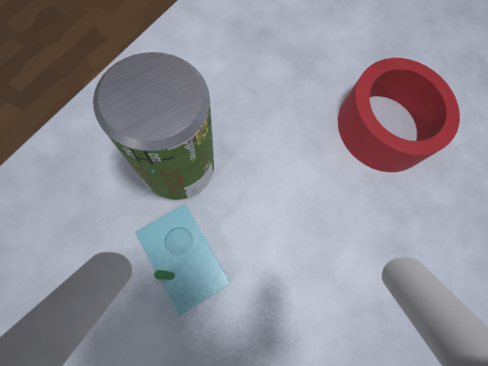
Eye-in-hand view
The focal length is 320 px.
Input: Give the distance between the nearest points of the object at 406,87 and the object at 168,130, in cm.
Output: 13.4
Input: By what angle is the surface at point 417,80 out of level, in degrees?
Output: 90
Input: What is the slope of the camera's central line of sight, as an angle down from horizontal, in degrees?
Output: 73
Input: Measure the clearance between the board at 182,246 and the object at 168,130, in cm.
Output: 0.6
